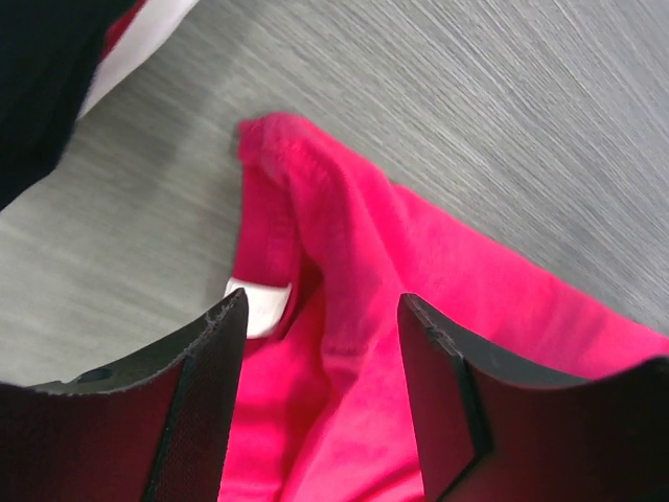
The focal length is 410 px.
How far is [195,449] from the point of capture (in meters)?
0.09

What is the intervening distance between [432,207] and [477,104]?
0.216 ft

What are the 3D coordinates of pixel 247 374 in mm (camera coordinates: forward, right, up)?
(181, -39, -54)

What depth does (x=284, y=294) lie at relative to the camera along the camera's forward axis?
0.18 m

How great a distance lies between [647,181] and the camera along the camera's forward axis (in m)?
0.30

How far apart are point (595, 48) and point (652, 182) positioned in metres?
0.11

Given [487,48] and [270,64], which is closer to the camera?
[270,64]

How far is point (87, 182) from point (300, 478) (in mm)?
157

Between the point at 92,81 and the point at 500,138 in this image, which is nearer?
the point at 92,81

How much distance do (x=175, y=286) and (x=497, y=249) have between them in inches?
7.19

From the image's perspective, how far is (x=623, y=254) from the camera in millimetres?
302

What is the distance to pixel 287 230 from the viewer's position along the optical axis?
184 mm

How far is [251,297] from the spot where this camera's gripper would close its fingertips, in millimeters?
42

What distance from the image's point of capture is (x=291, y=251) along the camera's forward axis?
0.606 feet

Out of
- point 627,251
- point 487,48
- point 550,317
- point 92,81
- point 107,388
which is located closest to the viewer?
point 107,388

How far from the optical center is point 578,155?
0.27 metres

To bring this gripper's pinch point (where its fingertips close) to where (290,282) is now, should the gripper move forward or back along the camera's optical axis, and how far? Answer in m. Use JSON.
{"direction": "forward", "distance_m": 0.035}

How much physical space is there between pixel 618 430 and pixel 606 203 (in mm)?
298

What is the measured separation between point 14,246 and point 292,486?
0.505 ft

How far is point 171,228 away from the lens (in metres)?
0.18

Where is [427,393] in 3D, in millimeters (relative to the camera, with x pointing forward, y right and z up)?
(108, 24, -37)

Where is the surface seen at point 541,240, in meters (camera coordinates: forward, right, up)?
(0.266, 0.134, 0.009)

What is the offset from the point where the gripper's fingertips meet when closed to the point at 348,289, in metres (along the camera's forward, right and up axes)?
(0.024, 0.009, 0.003)

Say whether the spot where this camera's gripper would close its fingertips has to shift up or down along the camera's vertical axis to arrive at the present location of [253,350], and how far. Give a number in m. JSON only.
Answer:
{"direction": "down", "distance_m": 0.025}

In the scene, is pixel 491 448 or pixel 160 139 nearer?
pixel 491 448

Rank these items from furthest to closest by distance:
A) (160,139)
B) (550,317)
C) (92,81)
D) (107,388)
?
(550,317)
(160,139)
(92,81)
(107,388)

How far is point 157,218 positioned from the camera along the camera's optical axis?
0.568 ft
